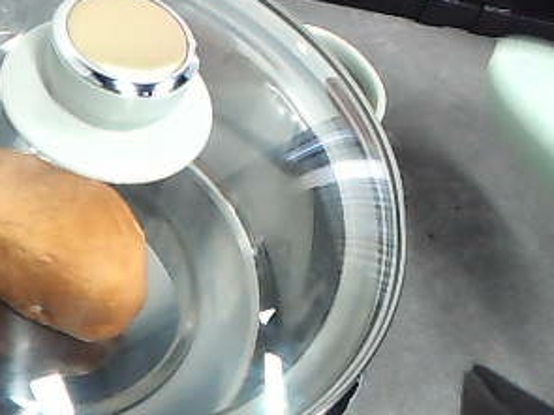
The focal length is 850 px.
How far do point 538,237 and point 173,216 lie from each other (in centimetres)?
26.3

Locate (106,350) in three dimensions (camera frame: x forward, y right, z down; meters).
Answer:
(0.375, -0.076, 0.064)

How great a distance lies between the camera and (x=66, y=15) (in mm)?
258

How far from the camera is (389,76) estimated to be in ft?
2.009

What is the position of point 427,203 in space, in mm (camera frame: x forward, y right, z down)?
(551, 95, -3)

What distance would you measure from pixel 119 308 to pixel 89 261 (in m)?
0.025

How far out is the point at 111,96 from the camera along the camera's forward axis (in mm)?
251

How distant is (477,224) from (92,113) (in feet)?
1.156

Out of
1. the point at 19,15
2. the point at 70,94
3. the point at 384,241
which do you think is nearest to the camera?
the point at 70,94

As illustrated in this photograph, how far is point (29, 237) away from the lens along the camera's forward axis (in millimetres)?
317

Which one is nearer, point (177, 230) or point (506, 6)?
point (177, 230)

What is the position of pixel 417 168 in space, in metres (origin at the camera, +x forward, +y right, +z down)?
(0.567, 0.092, -0.026)

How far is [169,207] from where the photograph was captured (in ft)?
1.381

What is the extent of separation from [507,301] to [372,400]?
12.3 centimetres

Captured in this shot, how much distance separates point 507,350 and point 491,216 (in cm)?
9.7

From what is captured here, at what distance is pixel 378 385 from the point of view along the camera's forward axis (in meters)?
0.459

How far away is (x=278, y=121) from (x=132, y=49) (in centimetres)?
13.4

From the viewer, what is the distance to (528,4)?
68.5 cm

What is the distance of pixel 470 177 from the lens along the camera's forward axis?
1.899 ft

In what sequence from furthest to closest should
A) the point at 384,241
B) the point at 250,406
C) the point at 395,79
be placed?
the point at 395,79 > the point at 384,241 > the point at 250,406

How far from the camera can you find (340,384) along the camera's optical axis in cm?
28.6

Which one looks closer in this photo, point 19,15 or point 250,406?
point 250,406

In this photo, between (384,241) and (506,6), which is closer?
(384,241)
